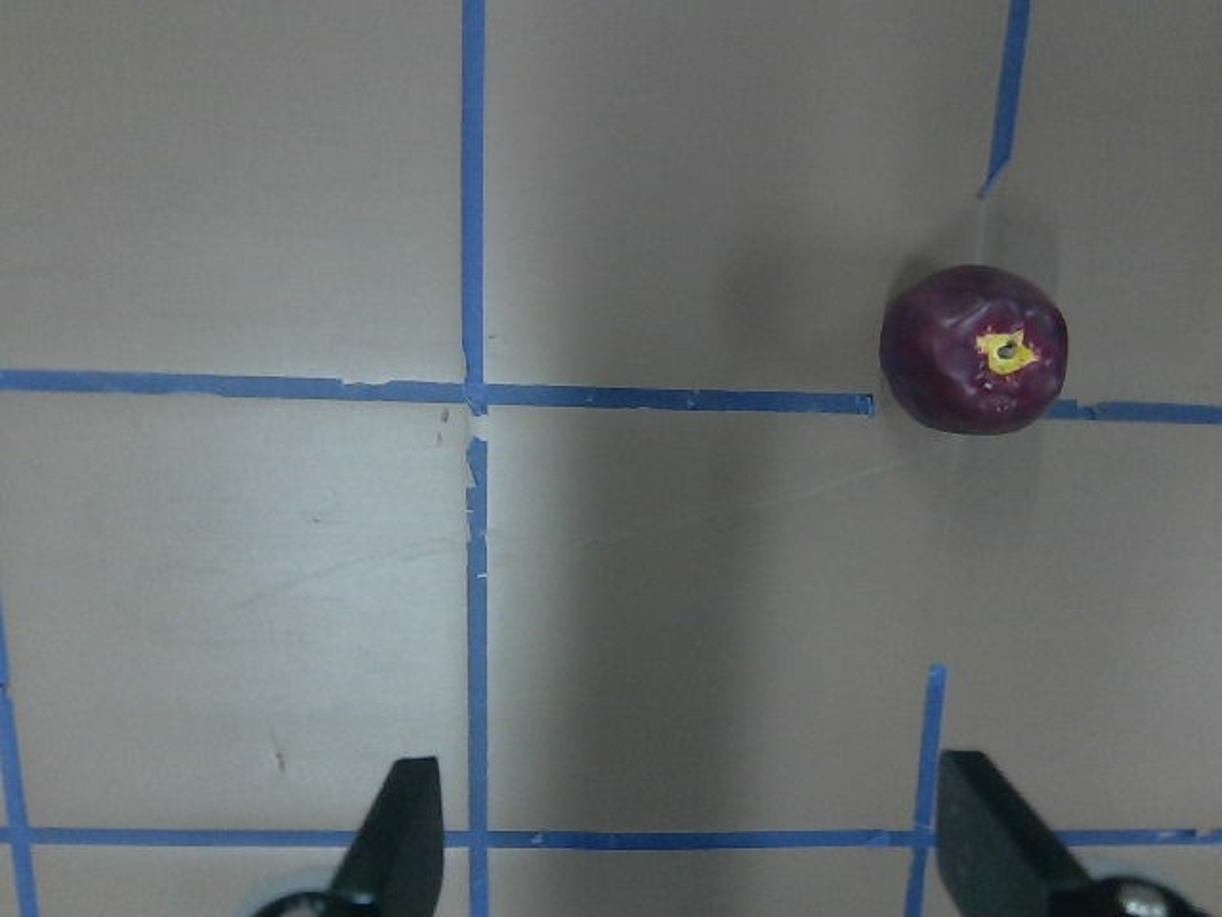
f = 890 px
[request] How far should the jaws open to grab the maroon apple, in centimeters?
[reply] approximately 7.4 cm
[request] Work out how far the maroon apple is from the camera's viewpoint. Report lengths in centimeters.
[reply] approximately 35.5 cm
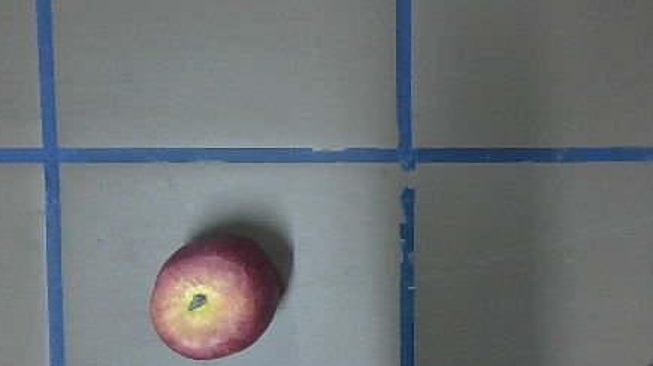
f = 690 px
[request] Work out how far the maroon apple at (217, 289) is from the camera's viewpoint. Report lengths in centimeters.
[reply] approximately 41.8 cm
